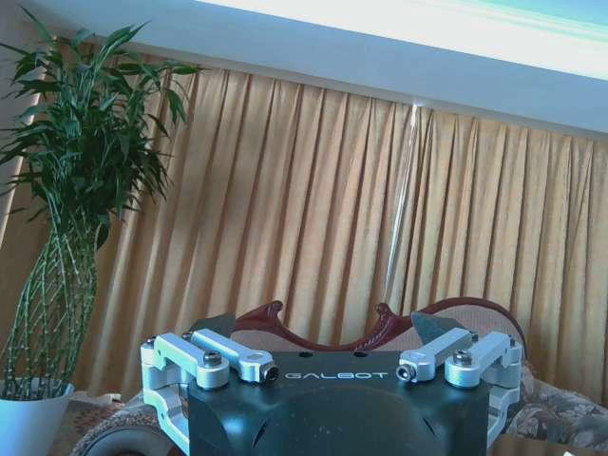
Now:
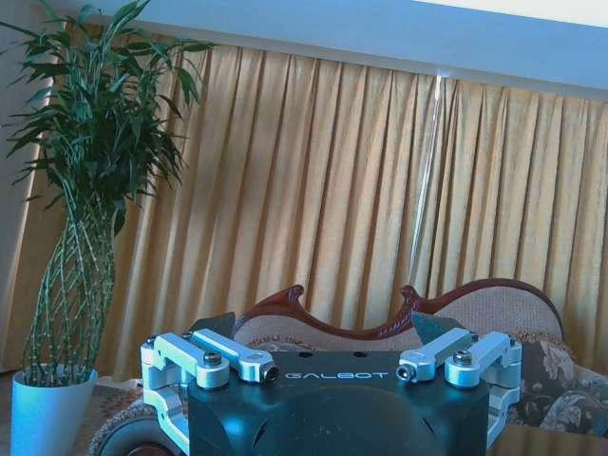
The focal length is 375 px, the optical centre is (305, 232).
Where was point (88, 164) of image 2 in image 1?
[75, 179]
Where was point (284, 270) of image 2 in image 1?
[264, 286]
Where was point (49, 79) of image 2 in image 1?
[37, 95]
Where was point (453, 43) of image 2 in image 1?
[427, 77]
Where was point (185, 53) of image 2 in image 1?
[173, 75]
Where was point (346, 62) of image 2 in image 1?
[328, 88]
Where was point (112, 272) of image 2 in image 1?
[93, 285]
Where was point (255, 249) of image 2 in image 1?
[236, 265]
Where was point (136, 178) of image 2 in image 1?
[122, 193]
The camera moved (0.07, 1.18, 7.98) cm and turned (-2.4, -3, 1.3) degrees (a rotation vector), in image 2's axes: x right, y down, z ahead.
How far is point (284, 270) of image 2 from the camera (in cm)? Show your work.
In image 1: (264, 286)
Lens distortion: small
Corrected for the turn = (264, 286) rotated by (2.4, 3, -1.3) degrees = (285, 271)
Shift in x = 285 - 284 = 1 px, too small to triangulate
Depth by eye ≈ 241.9 cm
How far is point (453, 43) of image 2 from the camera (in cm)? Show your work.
In image 1: (427, 77)
Lens distortion: small
Corrected for the turn = (427, 77) rotated by (2.4, 3, -1.3) degrees = (448, 52)
Shift in y = 52 - 43 = 9 px, too small to triangulate
Depth by eye ≈ 196.9 cm
